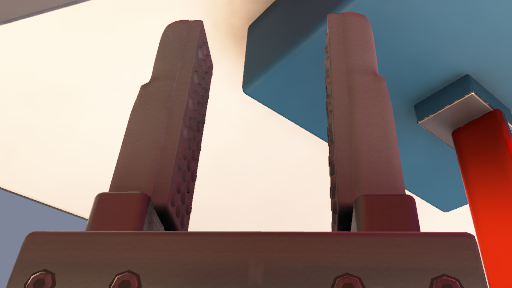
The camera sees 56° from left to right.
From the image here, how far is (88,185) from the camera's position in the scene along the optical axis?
0.33 m

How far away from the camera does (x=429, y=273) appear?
0.216 ft

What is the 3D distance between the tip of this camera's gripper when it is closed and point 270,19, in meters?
0.07

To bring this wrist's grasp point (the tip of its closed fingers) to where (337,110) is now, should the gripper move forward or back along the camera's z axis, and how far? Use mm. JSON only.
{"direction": "back", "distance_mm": 28}

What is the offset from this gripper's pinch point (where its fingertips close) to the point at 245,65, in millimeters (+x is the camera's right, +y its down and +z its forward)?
(-7, -5, 70)

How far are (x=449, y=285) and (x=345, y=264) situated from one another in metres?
0.01

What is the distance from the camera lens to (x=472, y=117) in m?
0.18

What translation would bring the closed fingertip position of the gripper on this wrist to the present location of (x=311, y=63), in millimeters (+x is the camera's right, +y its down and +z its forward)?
(17, -2, 49)

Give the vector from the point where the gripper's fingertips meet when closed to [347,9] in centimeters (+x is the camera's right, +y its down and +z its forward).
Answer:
(2.7, -1.7, 2.9)

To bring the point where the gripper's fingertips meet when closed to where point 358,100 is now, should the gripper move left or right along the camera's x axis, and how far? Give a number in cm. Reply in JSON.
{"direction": "right", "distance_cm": 1.8}

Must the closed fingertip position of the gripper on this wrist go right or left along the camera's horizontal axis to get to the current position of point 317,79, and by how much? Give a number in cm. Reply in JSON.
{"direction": "right", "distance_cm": 2.0}

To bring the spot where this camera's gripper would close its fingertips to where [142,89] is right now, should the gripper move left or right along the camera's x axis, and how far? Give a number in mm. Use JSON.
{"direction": "left", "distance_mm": 28}

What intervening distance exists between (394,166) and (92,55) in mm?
185

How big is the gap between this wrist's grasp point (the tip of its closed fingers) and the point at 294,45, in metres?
0.05

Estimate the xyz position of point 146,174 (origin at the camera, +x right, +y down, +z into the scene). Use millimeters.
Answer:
(-21, 6, 93)

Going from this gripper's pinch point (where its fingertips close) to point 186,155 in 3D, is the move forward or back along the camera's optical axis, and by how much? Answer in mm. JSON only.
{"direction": "back", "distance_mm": 26}

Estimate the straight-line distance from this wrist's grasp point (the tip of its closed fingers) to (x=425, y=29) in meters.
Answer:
0.07

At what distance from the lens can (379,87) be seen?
10.1 centimetres

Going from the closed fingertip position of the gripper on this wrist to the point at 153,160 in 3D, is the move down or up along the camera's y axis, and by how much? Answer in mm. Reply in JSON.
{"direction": "down", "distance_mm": 31}

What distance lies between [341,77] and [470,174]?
3.56 inches
